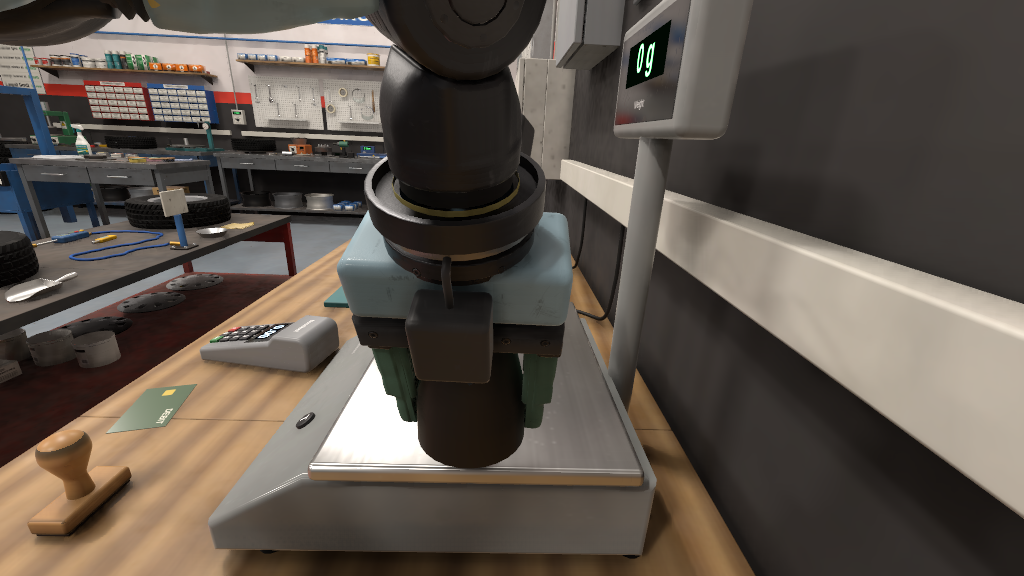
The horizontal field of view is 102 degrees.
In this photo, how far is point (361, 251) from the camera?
0.170m

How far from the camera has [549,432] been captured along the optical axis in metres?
0.317

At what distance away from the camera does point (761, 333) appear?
1.125 ft

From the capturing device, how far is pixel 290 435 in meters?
0.372

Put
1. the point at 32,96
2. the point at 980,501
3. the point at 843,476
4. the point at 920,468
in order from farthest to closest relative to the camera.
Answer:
the point at 32,96, the point at 843,476, the point at 920,468, the point at 980,501

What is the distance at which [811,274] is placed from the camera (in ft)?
0.786

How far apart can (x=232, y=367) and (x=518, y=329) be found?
1.844 ft

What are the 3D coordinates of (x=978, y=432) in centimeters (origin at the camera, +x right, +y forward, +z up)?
(17.3, 15.4, -5.4)

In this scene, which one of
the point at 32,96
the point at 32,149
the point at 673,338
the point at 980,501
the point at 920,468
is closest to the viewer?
the point at 980,501

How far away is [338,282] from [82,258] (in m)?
1.624

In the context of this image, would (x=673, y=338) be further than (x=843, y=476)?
Yes

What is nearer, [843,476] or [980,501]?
[980,501]

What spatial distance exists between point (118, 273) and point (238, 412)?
165.9 centimetres

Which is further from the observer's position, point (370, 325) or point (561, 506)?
point (561, 506)

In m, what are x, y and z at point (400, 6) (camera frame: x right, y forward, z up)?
(-0.027, 0.099, 0.067)

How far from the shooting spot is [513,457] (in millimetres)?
291

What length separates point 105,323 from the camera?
207.4cm

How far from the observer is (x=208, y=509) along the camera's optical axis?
0.362 m

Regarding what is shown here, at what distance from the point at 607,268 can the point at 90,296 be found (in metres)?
1.783

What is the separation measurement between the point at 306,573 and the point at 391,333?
0.252 m

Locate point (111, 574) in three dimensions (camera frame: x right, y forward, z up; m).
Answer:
(-0.296, 0.307, -0.212)

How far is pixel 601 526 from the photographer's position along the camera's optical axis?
0.310 metres

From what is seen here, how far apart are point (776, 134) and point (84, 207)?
8.473 meters
